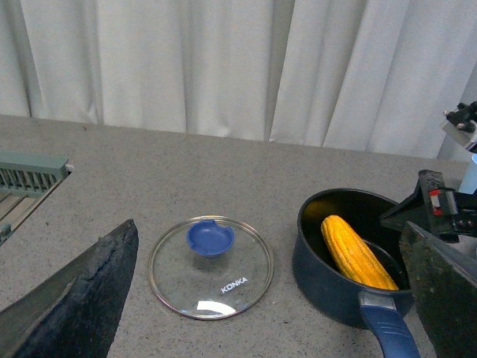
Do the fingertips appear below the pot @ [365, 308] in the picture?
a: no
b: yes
a
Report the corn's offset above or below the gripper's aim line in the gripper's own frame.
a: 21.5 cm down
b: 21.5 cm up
a
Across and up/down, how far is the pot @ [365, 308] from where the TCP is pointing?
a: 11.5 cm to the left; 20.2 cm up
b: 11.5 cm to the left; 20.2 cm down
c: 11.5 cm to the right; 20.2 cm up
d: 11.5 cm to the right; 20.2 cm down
d
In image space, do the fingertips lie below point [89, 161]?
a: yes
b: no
a
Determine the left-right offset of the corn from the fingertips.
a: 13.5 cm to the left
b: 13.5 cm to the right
b
